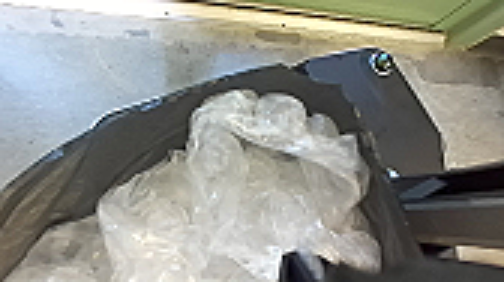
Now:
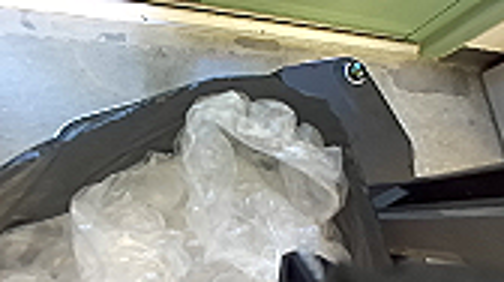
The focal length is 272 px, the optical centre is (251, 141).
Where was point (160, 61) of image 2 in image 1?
[182, 56]
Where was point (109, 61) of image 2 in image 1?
[134, 57]
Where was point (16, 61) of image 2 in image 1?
[48, 59]
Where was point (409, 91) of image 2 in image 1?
[435, 82]
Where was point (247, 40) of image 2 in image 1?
[268, 34]
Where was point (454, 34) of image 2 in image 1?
[483, 22]
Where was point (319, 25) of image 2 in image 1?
[340, 16]
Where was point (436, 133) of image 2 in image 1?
[464, 125]
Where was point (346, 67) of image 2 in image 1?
[372, 58]
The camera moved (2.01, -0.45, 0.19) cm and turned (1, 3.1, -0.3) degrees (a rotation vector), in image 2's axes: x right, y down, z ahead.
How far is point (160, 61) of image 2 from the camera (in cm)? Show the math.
In image 1: (182, 56)
Lens distortion: small
With the camera's turn undone = (182, 56) rotated by (-1, -3.1, 0.3) degrees = (167, 60)
Disparity in x = 167 - 160 = 7 px, too small to triangulate
Depth ≈ 77.2 cm
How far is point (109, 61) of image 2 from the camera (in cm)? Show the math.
In image 1: (134, 57)
Lens distortion: small
With the camera's turn undone = (134, 57) rotated by (-1, -3.1, 0.3) degrees = (117, 59)
Disparity in x = 117 - 109 = 8 px, too small to triangulate
Depth ≈ 72.8 cm
